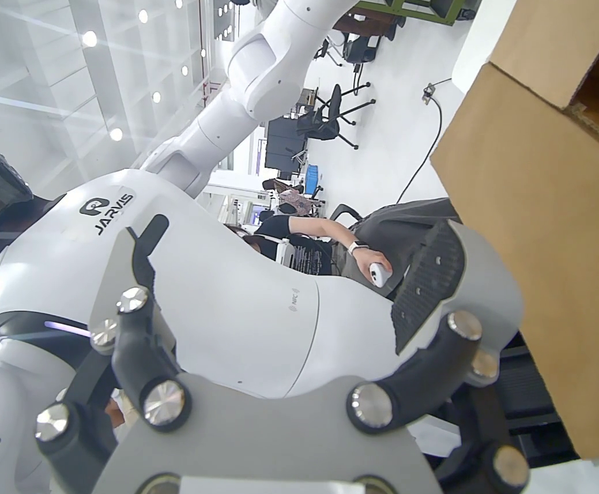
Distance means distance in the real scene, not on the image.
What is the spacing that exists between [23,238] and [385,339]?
52.6 centimetres

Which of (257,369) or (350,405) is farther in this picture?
(257,369)

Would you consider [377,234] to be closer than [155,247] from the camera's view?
No

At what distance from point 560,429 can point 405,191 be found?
5.141 ft

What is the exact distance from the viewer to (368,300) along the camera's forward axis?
1.573 feet

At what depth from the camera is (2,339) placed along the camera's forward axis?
281 mm

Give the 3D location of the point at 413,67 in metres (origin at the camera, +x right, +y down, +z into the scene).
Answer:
(0.866, -1.355, 1.955)

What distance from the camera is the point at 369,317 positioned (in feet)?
1.493

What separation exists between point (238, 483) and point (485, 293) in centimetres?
7.4

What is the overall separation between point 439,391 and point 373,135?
2.840m

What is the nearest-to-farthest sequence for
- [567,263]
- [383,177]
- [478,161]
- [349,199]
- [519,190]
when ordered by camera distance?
[567,263] → [519,190] → [478,161] → [383,177] → [349,199]

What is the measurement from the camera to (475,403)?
0.237 feet

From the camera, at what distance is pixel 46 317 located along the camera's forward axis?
0.913 feet

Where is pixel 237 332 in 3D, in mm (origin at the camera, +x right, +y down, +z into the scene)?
(-87, 116, 381)

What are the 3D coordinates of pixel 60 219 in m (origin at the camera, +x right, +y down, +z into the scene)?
(-0.298, -0.032, 0.314)

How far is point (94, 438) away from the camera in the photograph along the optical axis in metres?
0.063

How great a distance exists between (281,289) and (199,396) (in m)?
0.371

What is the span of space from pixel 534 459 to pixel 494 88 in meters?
0.800

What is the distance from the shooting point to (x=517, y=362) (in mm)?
657

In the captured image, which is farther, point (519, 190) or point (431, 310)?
point (519, 190)

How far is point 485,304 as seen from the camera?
0.259ft

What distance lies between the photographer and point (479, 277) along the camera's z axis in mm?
80

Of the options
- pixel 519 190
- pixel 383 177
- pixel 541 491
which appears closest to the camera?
pixel 519 190
